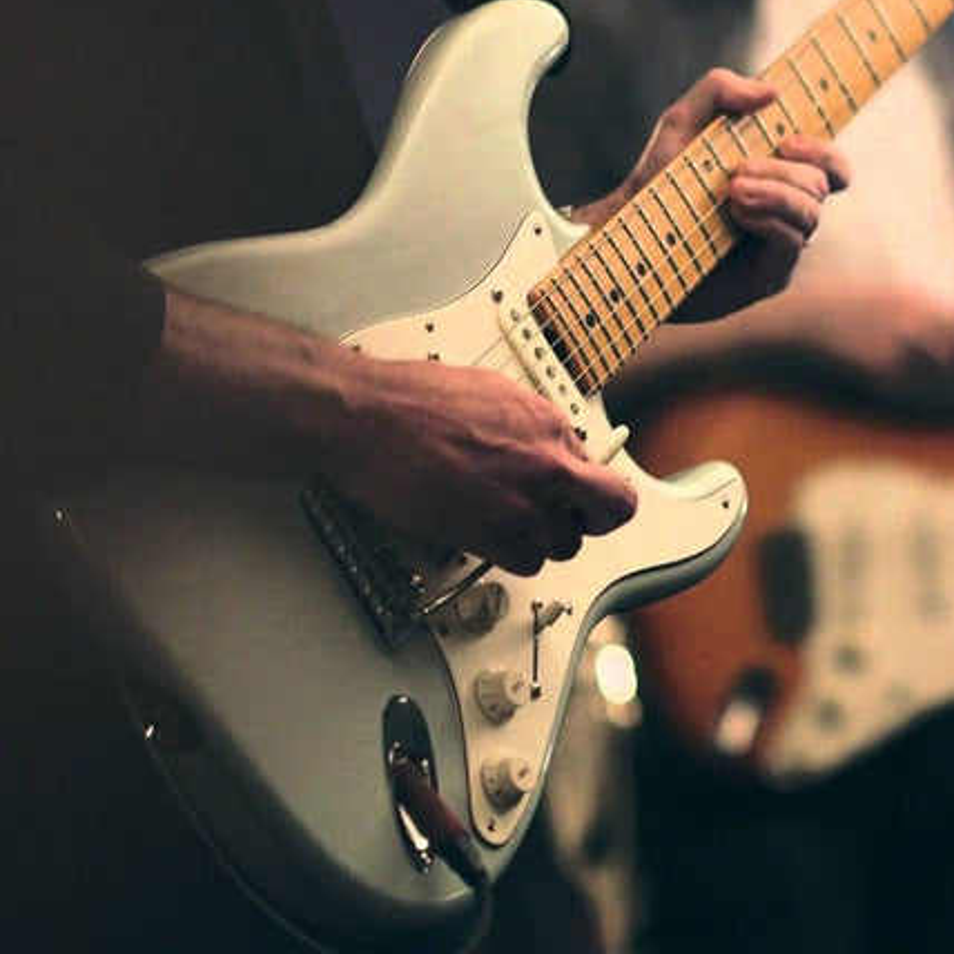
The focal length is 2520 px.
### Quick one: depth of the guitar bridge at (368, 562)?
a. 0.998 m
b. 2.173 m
a

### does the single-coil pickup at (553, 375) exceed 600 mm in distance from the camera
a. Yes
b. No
a

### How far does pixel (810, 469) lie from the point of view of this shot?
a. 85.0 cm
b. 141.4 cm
b

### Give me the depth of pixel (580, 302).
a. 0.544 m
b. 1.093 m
b

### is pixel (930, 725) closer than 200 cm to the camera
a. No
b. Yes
b

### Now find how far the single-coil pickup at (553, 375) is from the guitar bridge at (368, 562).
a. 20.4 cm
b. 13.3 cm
b

